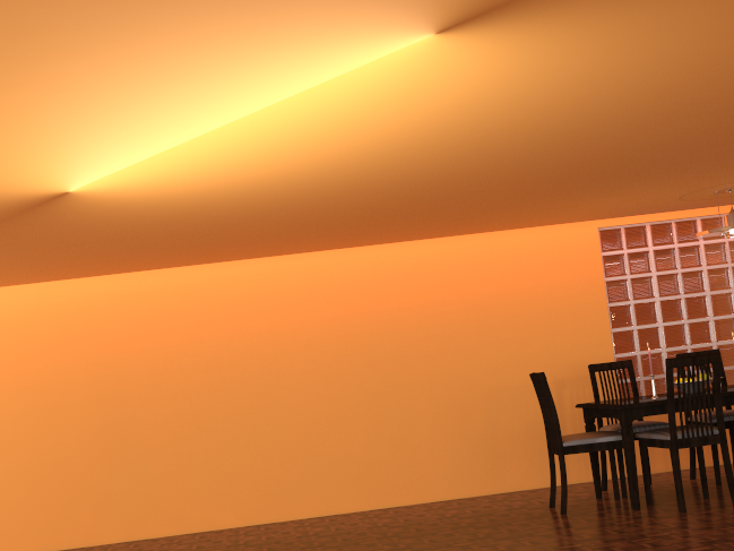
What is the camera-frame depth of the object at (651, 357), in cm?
568.1
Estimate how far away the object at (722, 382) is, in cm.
577.7
